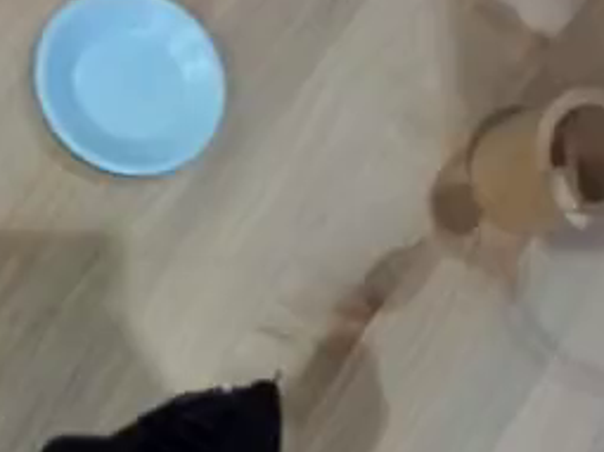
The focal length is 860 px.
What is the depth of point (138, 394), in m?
0.38
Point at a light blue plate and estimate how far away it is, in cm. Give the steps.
Location: (131, 81)
Endpoints: (34, 81), (226, 81)
Span in the image = 226 − 34 = 192 px
Real span ≈ 8.1 cm
Distance = focal length × real span ÷ span in the image = 860 × 8.1 ÷ 192 = 36.3 cm
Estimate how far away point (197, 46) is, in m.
0.37
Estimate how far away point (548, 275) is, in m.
0.44
